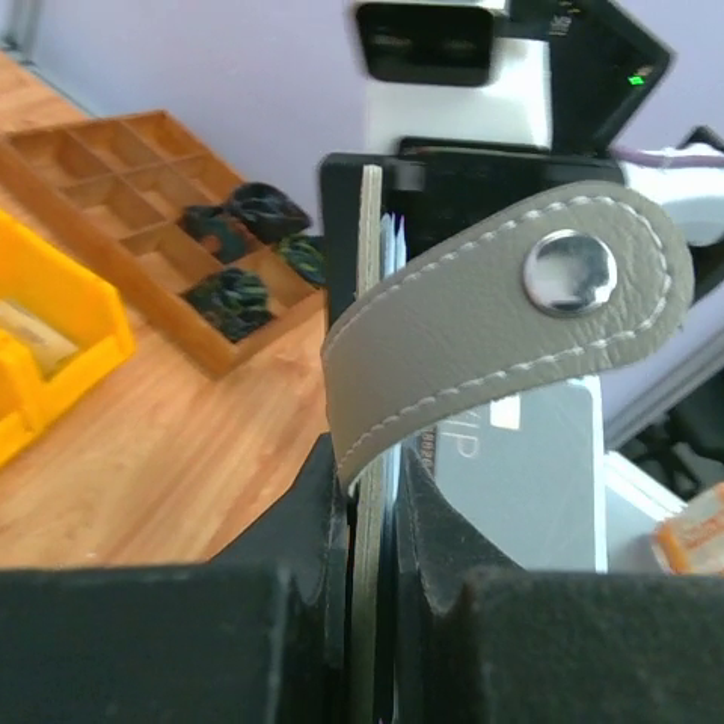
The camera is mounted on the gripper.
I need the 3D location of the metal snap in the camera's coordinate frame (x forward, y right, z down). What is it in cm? (7.8, 2.3, -1.2)
